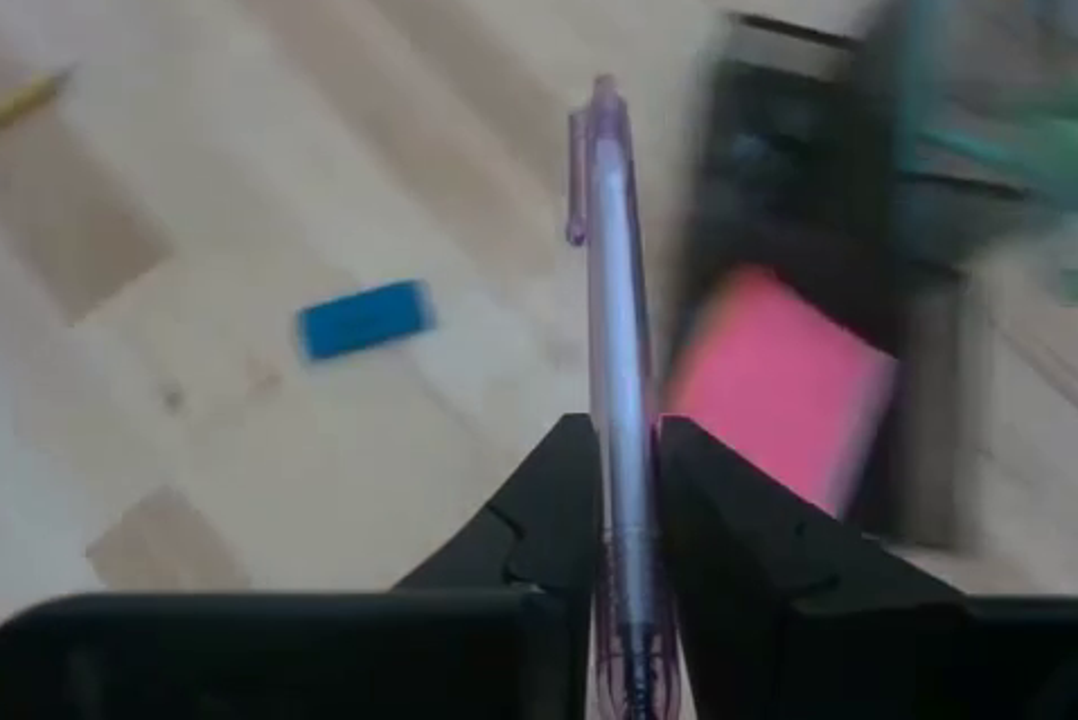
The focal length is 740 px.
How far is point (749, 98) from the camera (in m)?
0.338
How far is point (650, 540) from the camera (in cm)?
9.0
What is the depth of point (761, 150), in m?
0.319
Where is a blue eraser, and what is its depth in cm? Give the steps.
Location: (370, 317)
Edge pixels: (301, 337), (425, 303)
Size in pixels = √((425 − 301)² + (337 − 303)²) = 129 px
True size ≈ 4.9 cm
Distance from the camera = focal length × true size / size in pixels = 740 × 4.9 / 129 = 28.1 cm
